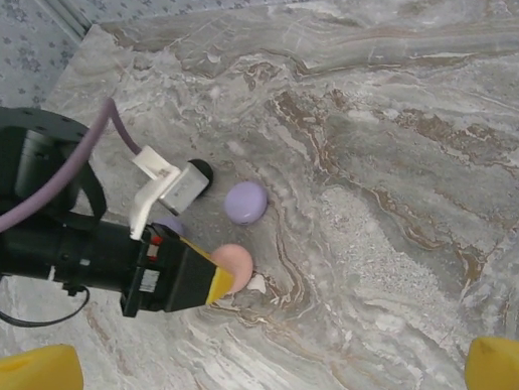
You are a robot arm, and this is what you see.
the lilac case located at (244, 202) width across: 0.048 m.
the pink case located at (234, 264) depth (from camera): 0.389 m.
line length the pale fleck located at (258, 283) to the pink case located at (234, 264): 0.034 m.
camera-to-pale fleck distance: 0.401 m.
